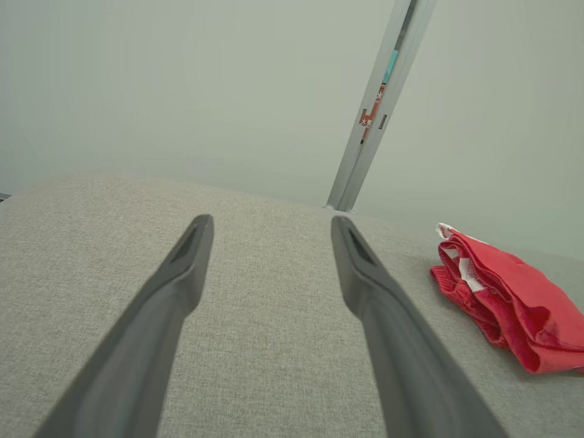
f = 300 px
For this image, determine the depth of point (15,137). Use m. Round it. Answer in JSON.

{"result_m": 0.67}

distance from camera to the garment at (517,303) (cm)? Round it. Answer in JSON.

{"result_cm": 28}

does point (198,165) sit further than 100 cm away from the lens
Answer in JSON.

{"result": false}

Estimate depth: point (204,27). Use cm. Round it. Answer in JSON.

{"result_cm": 60}

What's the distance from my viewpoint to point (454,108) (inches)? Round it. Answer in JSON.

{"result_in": 28}

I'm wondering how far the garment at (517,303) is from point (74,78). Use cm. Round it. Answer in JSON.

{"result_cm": 88}

